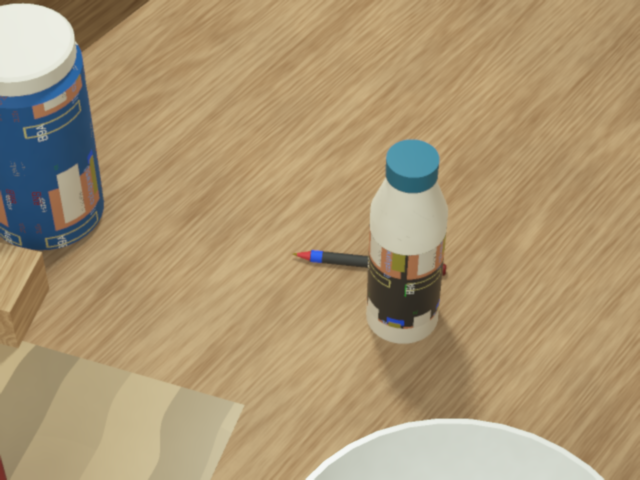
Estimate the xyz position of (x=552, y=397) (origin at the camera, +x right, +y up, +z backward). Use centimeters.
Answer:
(14.0, -9.5, -93.5)

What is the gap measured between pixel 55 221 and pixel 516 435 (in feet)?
1.099

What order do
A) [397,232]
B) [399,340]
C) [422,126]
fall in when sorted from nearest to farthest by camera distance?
1. [397,232]
2. [399,340]
3. [422,126]

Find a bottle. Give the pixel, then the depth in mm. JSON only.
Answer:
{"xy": [406, 245], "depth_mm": 891}

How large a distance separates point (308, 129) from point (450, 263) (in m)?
0.154

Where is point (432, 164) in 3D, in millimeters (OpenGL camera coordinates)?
(63, 42, -866)

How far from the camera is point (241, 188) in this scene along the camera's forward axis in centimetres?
104.7

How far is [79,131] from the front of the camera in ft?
3.114

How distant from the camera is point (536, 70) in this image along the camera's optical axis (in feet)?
3.691

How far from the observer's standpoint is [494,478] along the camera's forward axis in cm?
84.9

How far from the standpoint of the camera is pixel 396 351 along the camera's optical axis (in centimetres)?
95.7

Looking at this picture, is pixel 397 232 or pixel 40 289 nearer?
pixel 397 232

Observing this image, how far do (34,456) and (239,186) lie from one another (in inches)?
9.59

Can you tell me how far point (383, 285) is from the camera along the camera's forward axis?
0.926 m

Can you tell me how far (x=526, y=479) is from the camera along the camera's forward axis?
2.762 ft

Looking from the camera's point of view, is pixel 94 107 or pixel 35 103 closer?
pixel 35 103

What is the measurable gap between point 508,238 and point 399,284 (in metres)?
0.129

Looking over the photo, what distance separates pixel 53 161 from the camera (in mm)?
947
